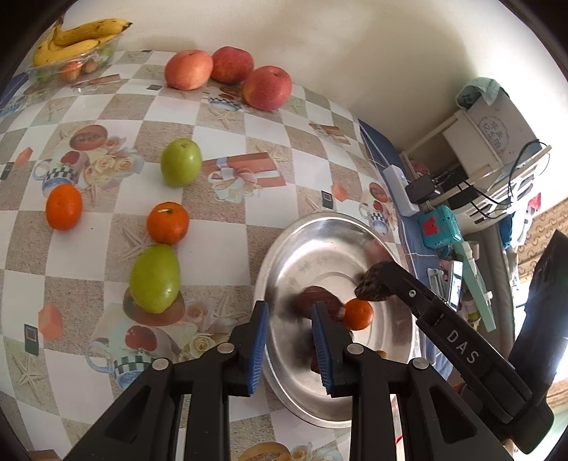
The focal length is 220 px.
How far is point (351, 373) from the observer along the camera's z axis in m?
0.068

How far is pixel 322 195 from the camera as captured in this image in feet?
0.940

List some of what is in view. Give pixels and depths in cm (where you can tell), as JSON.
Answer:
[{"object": "clear plastic tray", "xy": [53, 71]}, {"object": "glossy checkered tablecloth", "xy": [220, 255], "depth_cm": 19.2}, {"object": "wrinkled fruit", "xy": [373, 285], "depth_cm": 17.6}, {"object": "small orange", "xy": [359, 314], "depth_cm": 21.5}]

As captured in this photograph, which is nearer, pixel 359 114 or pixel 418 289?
pixel 418 289

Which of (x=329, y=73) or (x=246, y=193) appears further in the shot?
(x=329, y=73)

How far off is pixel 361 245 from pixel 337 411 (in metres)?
0.202

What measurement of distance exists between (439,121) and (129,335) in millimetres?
841

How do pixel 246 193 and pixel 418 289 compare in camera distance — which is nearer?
pixel 418 289

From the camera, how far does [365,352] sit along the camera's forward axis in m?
0.074

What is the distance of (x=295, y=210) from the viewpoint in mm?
255

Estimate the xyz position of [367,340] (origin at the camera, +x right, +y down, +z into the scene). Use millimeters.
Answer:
(101, 115, 246)

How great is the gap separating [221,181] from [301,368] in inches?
8.17

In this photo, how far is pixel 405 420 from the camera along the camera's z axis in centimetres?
5.0

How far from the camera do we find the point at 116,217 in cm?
14.9

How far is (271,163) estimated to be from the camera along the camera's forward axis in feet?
0.835

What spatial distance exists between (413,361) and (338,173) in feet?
0.986

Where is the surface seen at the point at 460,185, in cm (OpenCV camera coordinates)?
(47.2, -17.6, 43.8)

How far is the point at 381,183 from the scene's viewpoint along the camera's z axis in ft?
1.249
